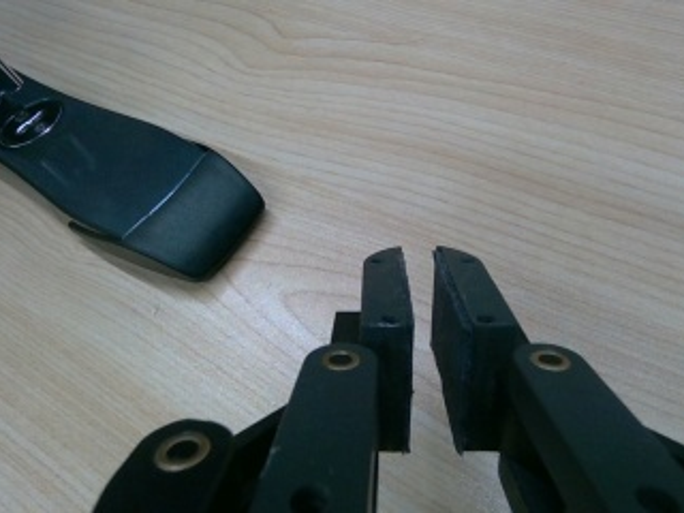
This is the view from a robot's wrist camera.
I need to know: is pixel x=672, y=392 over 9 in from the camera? no
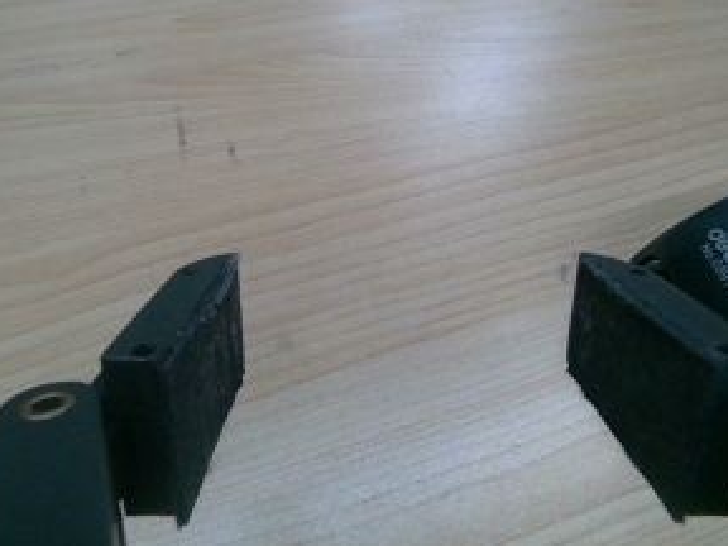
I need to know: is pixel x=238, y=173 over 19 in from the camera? no
